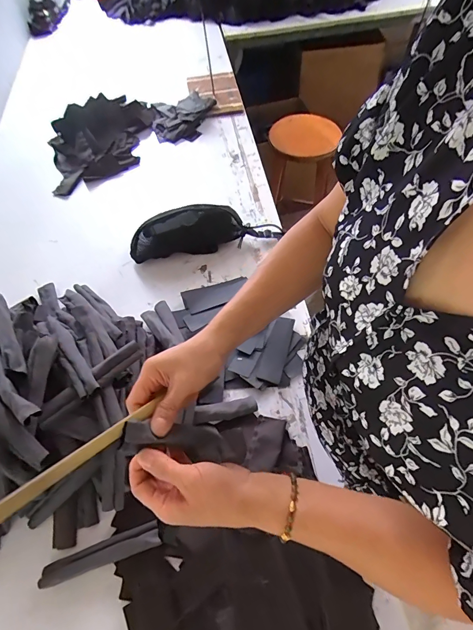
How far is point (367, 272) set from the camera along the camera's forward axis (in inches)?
11.35

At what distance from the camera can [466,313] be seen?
21.5cm

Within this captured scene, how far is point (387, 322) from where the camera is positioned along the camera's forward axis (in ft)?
0.889

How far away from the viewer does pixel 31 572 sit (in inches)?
21.32

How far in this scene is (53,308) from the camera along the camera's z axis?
795mm

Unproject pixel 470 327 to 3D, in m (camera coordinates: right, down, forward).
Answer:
(0.140, 0.008, 0.211)

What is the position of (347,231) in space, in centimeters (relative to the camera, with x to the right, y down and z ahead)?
(10.3, -7.8, 32.8)

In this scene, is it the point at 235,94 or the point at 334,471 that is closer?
the point at 334,471

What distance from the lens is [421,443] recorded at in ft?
0.818

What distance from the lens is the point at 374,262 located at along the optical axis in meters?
0.282

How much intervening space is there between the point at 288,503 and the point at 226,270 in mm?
603

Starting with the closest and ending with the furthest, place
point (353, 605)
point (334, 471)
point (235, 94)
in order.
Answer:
point (353, 605) < point (334, 471) < point (235, 94)

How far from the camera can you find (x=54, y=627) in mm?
516

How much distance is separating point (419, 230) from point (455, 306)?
0.193 ft

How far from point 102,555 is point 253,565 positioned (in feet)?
0.762

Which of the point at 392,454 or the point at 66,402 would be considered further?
the point at 66,402

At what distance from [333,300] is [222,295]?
0.484m

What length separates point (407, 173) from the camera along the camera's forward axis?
26.6 centimetres

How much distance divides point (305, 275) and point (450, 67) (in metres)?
0.249

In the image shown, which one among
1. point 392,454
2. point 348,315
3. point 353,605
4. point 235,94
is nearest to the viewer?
point 392,454

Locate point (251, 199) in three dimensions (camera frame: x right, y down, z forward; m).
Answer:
(0.041, -0.323, 0.989)

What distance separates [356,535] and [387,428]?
11.8cm

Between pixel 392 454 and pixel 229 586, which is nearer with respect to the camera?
pixel 392 454
